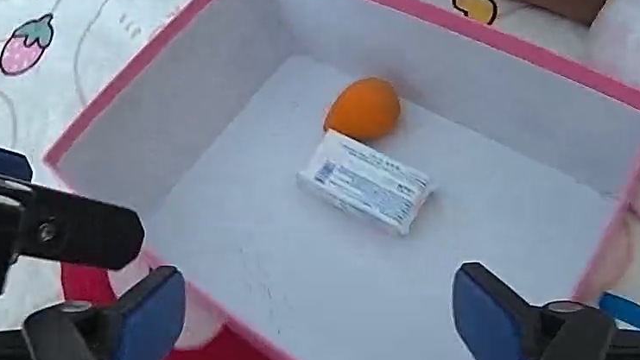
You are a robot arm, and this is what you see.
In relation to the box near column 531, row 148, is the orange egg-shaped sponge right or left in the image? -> Left.
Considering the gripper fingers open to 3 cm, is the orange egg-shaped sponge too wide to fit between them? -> Yes.
